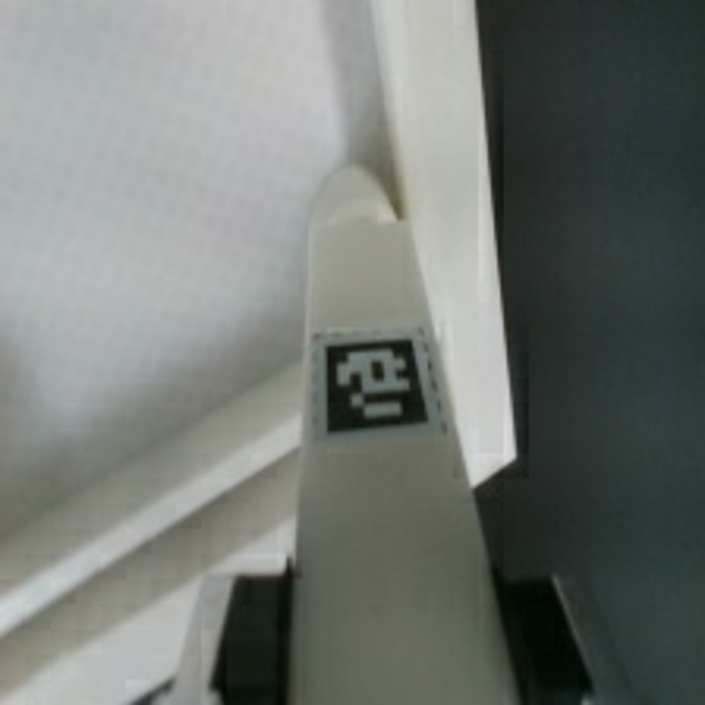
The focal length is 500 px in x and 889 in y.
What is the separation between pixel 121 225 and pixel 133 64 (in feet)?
0.105

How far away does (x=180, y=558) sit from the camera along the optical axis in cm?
18.6

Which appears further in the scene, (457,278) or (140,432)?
(140,432)

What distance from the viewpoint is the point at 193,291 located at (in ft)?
0.610

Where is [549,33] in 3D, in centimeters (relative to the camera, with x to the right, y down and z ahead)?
(7.0, -6.5, 18.3)

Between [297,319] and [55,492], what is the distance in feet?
0.339

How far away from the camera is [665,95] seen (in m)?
0.195

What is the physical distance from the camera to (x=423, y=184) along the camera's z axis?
160 mm

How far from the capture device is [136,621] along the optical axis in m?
0.184

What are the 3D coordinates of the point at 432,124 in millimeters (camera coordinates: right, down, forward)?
(24, -39, 156)

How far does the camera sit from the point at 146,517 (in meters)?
0.190

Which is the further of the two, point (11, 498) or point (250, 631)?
point (11, 498)

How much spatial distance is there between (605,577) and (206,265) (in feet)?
0.690

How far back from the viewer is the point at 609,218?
20.5 cm

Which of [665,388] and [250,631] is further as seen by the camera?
[665,388]

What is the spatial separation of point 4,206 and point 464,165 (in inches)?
6.11

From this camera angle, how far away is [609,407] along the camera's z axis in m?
0.227
